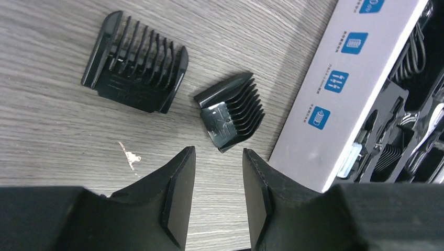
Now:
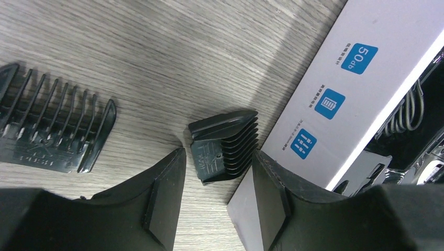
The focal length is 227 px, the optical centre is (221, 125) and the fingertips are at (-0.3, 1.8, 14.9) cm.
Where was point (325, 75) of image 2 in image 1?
[345, 23]
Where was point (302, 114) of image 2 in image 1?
[330, 60]
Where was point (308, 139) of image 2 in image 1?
[340, 77]
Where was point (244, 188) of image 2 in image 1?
[284, 139]
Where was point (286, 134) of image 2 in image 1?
[318, 79]
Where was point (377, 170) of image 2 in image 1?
[398, 105]
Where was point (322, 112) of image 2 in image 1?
[349, 51]
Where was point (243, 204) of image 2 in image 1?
[285, 152]
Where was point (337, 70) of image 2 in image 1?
[356, 16]
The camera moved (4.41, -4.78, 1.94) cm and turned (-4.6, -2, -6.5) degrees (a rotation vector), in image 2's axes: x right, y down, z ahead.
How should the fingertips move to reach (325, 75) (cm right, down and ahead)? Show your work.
In image 1: (345, 23)
Lens distortion: small
Corrected for the turn = (345, 23) rotated by (4.6, 2, 6.5) degrees = (373, 14)
Disparity in y = 14 - 75 = -61 px
Pixels from centre = 14 - 125 = -111 px
Depth = (focal length * move down - pixels from centre * move ahead) / disparity = (227 * (-4.78) - (-111) * 1.94) / (-61) = (-1085.06 - (-215.34)) / (-61) = -869.72 / (-61) = 14.3 cm
Right of the camera = (x - centre x) * depth / focal length = (325 - 221) * 14.3 / 227 = 6.6 cm
Down from the camera = (y - centre y) * depth / focal length = (75 - 125) * 14.3 / 227 = -3.1 cm
From the fingertips = (right, down, depth) - fingertips = (6.6, -3.1, 14.3) - (-0.3, 1.8, 14.9) = (6.9, -4.9, -0.6) cm
If I closed now, would that point be between the fingertips? no
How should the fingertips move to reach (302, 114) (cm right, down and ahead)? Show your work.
In image 1: (330, 60)
Lens distortion: small
Corrected for the turn = (330, 60) rotated by (4.6, 2, 6.5) degrees = (351, 52)
Disparity in y = 52 - 114 = -62 px
Pixels from centre = 52 - 125 = -73 px
Depth = (focal length * move down - pixels from centre * move ahead) / disparity = (227 * (-4.78) - (-73) * 1.94) / (-62) = (-1085.06 - (-141.62)) / (-62) = -943.44 / (-62) = 15.2 cm
Right of the camera = (x - centre x) * depth / focal length = (302 - 221) * 15.2 / 227 = 5.4 cm
Down from the camera = (y - centre y) * depth / focal length = (114 - 125) * 15.2 / 227 = -0.7 cm
From the fingertips = (right, down, depth) - fingertips = (5.4, -0.7, 15.2) - (-0.3, 1.8, 14.9) = (5.7, -2.5, 0.3) cm
If I closed now, would that point be between the fingertips? no
